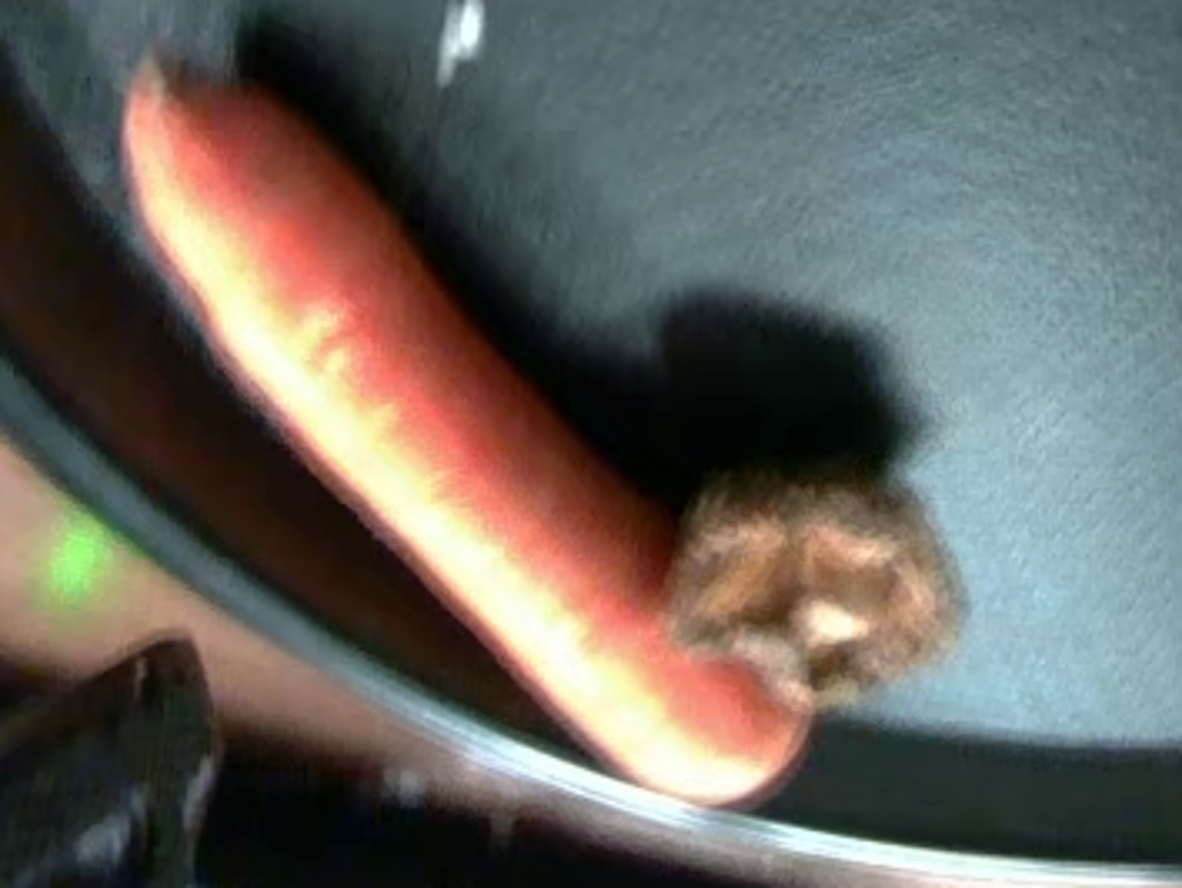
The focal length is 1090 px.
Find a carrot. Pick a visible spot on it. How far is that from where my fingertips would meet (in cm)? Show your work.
Where the fingertips would meet: at (735, 689), depth: about 9.5 cm
Carrot: at (429, 455), depth: about 12.9 cm
Ahead = object depth - fingertip depth = 12.9 - 9.5 = 3.4 cm
Right of the fingertips: about -3.7 cm
Down from the fingertips: about -1.6 cm
Straight-line distance = sqrt(ahead^2 + right^2 + down^2) = sqrt(3.4^2 + (-3.7)^2 + (-1.6)^2) = 5.3 cm
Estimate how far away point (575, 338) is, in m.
0.145
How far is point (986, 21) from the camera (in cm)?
11.4
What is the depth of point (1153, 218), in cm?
13.2
